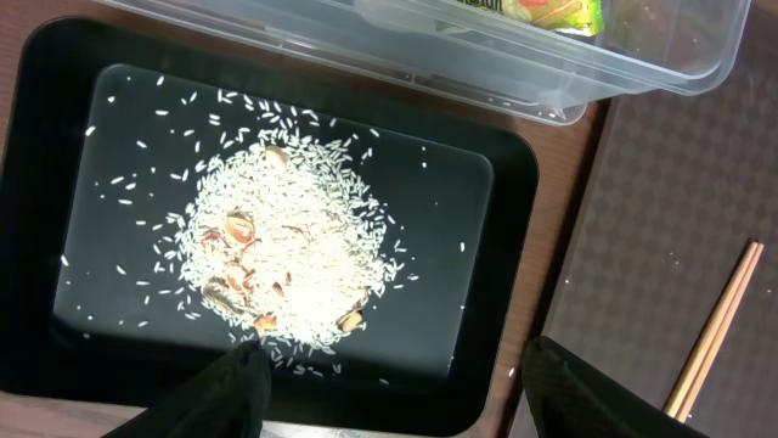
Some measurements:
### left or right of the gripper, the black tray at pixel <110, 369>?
Left

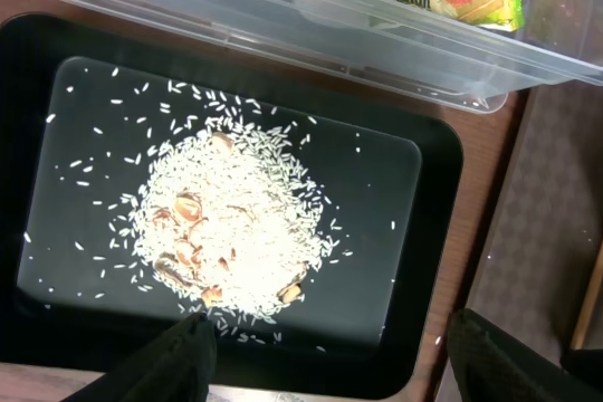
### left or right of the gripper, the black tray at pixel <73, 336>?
Left

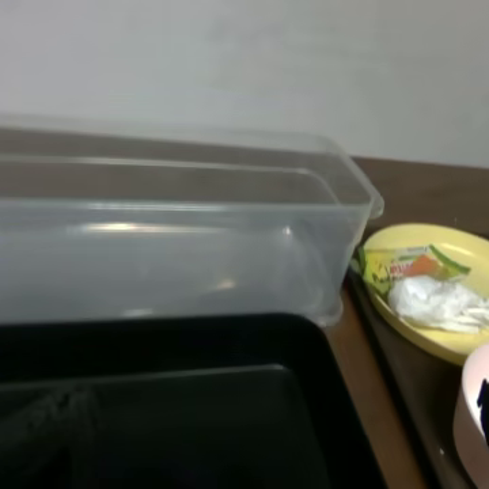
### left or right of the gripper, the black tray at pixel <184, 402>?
Left

